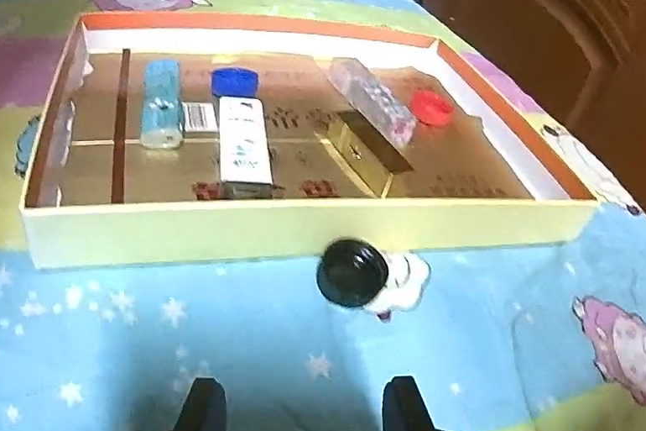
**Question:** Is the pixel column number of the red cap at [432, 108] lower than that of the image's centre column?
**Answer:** no

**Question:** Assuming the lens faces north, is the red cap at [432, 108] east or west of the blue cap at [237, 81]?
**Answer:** east

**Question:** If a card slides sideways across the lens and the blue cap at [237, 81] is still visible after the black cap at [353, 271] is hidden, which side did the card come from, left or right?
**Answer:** right

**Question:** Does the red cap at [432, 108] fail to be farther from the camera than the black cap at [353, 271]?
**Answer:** no

